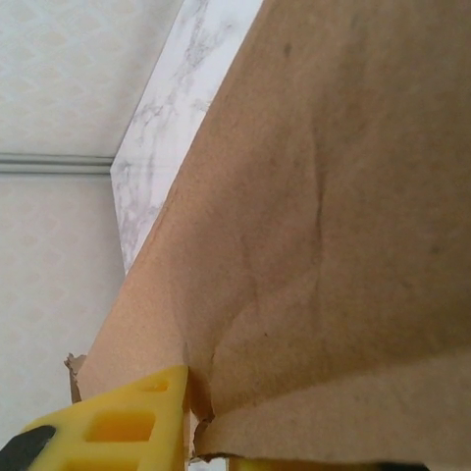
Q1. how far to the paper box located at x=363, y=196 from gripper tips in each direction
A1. 21 millimeters to the right, then 55 millimeters up, then 20 millimeters back

